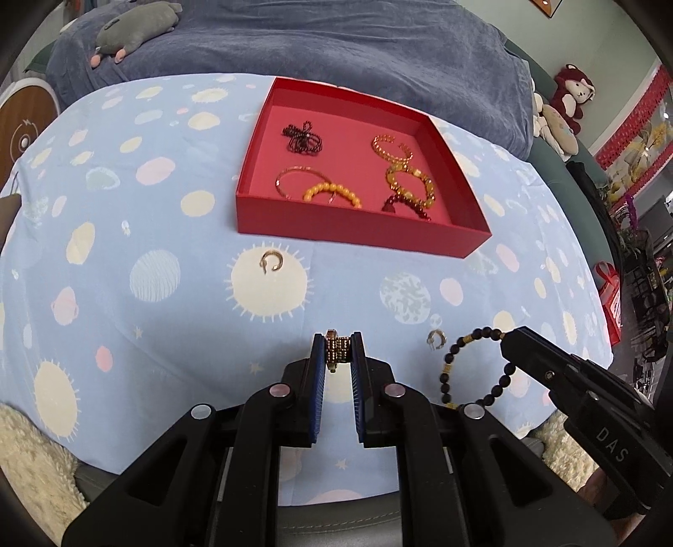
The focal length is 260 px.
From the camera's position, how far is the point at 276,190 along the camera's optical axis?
241mm

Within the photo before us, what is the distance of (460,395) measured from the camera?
0.195 m

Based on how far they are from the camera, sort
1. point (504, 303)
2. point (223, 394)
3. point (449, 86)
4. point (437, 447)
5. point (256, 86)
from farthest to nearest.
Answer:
point (449, 86)
point (256, 86)
point (504, 303)
point (223, 394)
point (437, 447)

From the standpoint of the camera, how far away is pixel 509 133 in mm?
889

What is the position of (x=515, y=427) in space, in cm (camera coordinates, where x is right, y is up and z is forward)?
(19.1, -16.3, 19.1)

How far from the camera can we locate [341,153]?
0.297 m

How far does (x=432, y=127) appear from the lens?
1.077 ft

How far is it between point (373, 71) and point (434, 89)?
262 millimetres

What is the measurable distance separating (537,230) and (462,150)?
214 mm

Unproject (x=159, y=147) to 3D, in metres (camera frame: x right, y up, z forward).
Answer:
(-0.212, 0.151, 0.229)

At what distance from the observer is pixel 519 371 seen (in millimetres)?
223

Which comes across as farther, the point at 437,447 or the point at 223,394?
the point at 223,394

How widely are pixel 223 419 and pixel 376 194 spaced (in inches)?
10.27

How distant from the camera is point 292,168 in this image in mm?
258

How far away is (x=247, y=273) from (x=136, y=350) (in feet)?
0.356

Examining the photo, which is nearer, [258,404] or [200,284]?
[258,404]

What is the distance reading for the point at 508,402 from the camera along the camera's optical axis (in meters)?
0.203

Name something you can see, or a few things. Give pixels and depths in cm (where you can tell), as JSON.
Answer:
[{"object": "red tray", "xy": [361, 234], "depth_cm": 22.1}, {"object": "blue spotted cloth", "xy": [168, 336], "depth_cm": 15.5}, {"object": "grey plush toy", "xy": [134, 30]}, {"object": "gold link bracelet", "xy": [337, 350]}]
